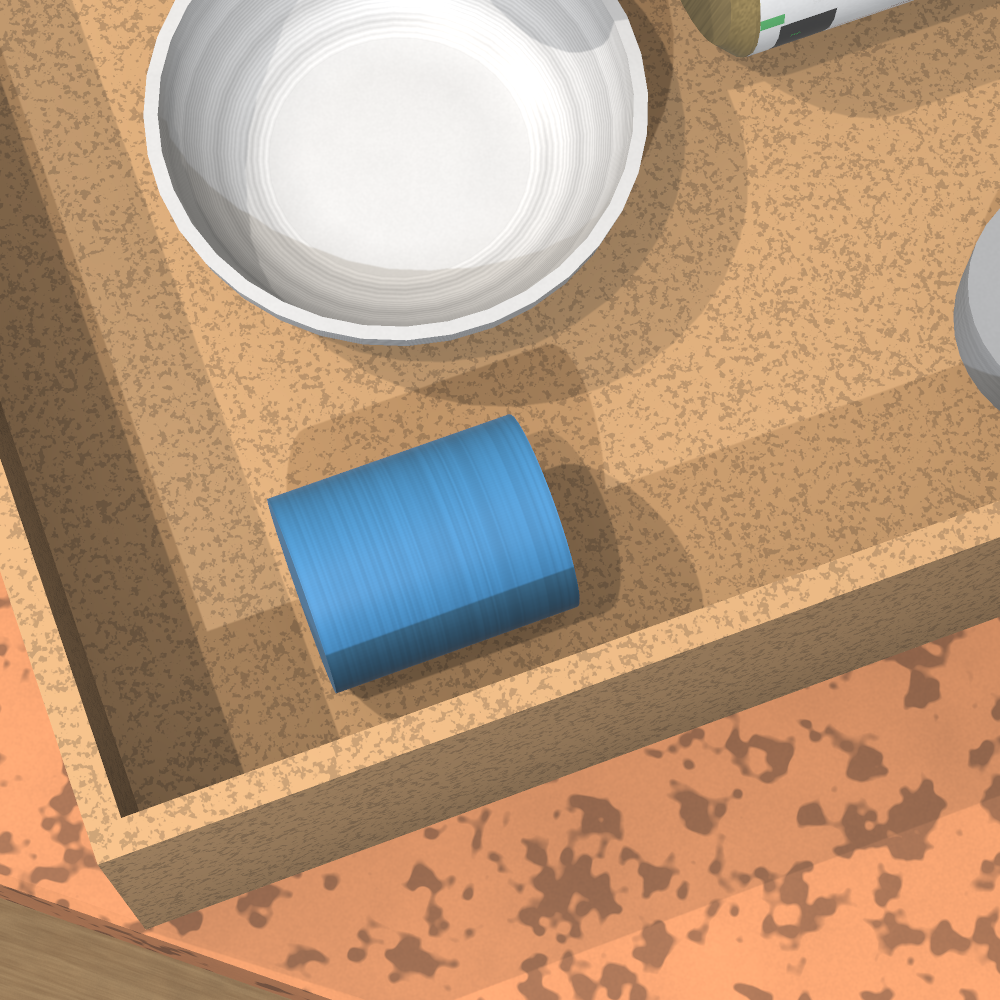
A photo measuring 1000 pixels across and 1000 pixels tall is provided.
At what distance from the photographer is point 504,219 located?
61.1 centimetres

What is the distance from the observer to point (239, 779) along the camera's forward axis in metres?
0.504

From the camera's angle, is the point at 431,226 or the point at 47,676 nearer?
the point at 47,676

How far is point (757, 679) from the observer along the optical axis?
1.837ft

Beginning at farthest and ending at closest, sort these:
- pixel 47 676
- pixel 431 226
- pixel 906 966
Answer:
pixel 431 226 → pixel 906 966 → pixel 47 676

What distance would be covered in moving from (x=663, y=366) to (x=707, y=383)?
10mm

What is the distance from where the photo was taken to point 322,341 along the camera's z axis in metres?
0.606

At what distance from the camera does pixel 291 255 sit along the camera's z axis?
1.985 feet

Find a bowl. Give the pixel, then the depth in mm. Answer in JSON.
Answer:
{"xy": [395, 153], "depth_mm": 615}

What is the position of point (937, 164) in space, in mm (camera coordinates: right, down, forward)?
(97, -74, 620)

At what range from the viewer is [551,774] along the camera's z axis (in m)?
0.574

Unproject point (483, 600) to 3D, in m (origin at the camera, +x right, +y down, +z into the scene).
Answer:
(-0.003, 0.020, 0.554)

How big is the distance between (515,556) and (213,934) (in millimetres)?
101

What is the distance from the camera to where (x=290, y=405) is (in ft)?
1.974

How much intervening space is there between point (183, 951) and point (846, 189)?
0.219 meters

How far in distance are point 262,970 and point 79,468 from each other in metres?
0.114

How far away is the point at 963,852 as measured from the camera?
57.6cm

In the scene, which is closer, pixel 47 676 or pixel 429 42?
pixel 47 676
